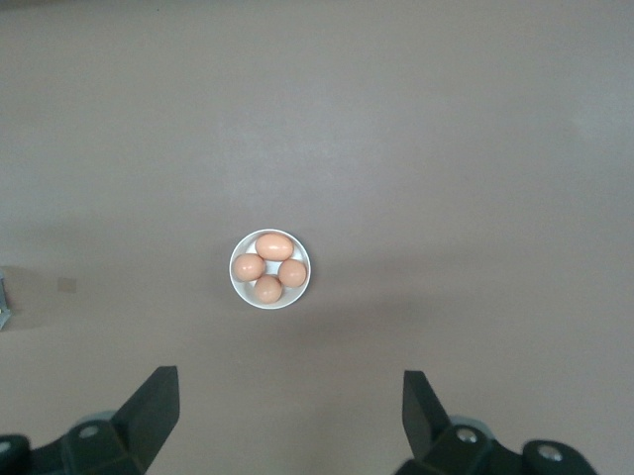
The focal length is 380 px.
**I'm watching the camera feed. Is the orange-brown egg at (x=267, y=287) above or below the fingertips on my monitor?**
above

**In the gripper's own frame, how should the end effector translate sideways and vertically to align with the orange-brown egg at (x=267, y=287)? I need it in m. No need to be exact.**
0.06 m to the left, then 0.06 m down

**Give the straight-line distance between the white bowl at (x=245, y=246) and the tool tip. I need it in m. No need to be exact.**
about 0.44 m

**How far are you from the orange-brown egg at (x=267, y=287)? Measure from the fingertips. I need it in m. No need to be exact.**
about 0.40 m

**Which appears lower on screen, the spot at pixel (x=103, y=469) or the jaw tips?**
the spot at pixel (x=103, y=469)

